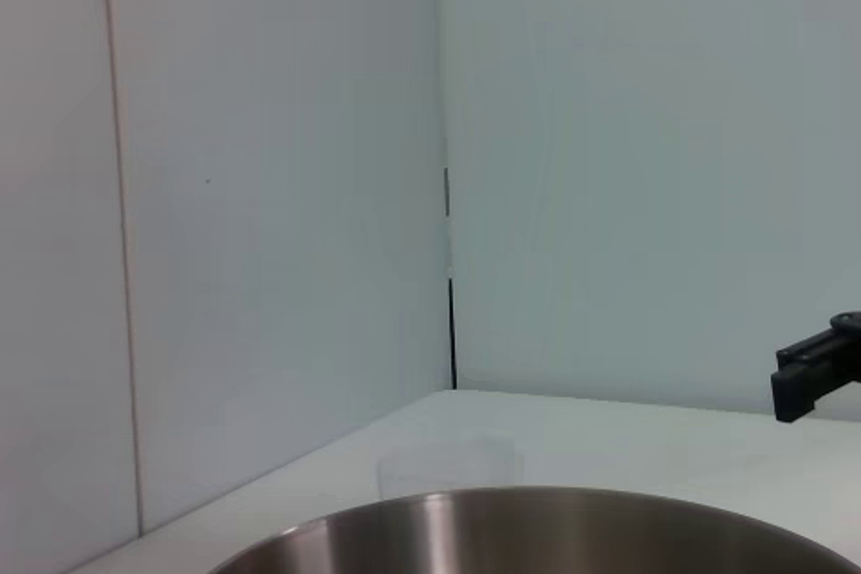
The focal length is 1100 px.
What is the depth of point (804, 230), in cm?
87.8
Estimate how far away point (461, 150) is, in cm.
102.3
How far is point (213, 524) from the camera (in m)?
0.675
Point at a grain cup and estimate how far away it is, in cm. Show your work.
Location: (448, 473)
Opposite edges: (378, 474), (523, 457)
Size in the image = √((523 - 378)² + (474 - 457)²) = 146 px
Real size ≈ 10.6 cm
Depth = focal length × real size / size in the image = 1100 × 10.6 / 146 = 79.9 cm
